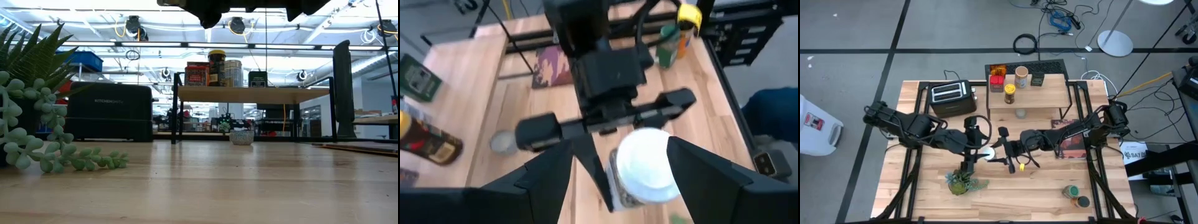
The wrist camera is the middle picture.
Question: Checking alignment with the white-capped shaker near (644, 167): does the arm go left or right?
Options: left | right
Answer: right

